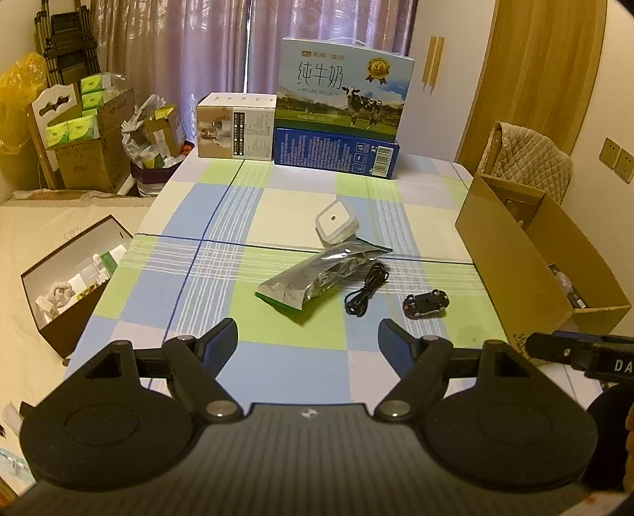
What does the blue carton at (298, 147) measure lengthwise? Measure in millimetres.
Somewhere around 286 mm.
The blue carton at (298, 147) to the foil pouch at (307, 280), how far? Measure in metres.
Approximately 0.392 m.
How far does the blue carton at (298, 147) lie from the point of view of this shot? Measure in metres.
0.645 m or so.
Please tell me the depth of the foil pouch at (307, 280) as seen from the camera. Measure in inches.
Somewhere near 14.3 in.
